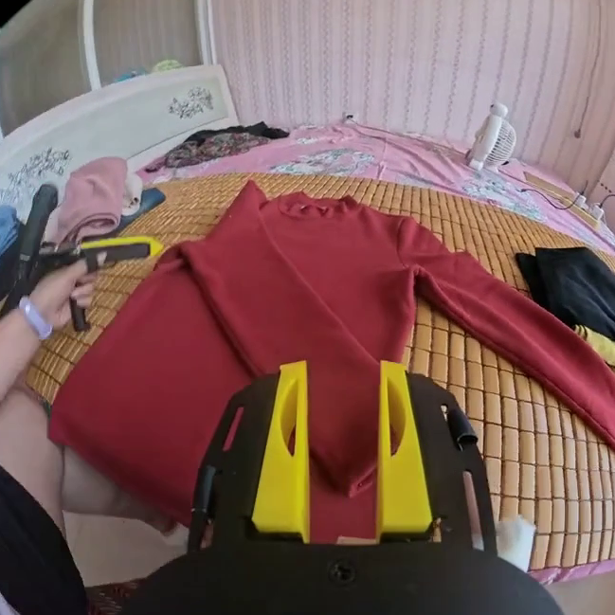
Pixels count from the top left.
1. Please report the distance between the lens and pixel (414, 159). Report lengths in m.
Somewhere near 0.903 m.
2. Estimate the distance from the camera to pixel (516, 300). Report lengths in m.
The camera is 0.329 m from pixel (516, 300).
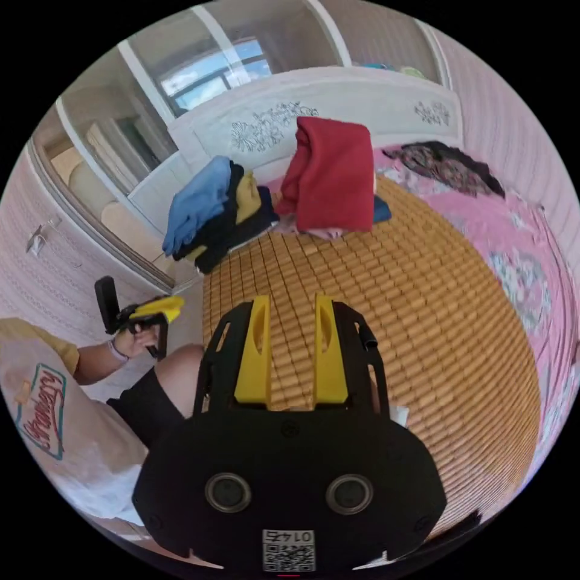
3. Please report the distance between the lens and pixel (425, 321). Report lengths in m.
Somewhere near 0.286 m.
4. Estimate the distance from the camera to pixel (331, 377). Report lengths in m.
The camera is 0.065 m from pixel (331, 377).
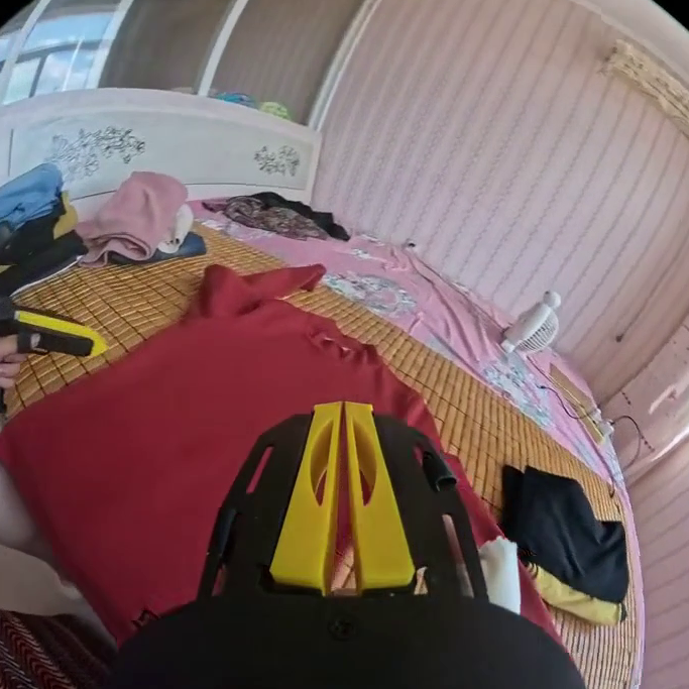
5. Please report the distance between the lens and pixel (474, 305). Report lengths in m.
Somewhere near 1.362 m.
6. Estimate the distance from the camera to pixel (358, 341). Report lengths in m.
The camera is 0.640 m from pixel (358, 341).
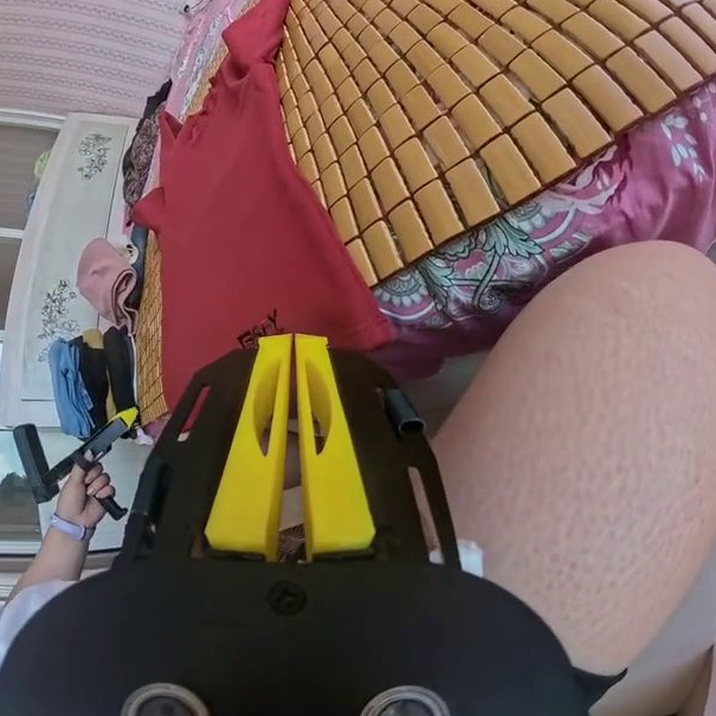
7. Please report the distance between the lens and pixel (89, 116). Report lengths in m.
Somewhere near 1.221 m.
8. Estimate the distance from the camera to pixel (56, 94). Report lengths in m.
The camera is 0.991 m from pixel (56, 94).
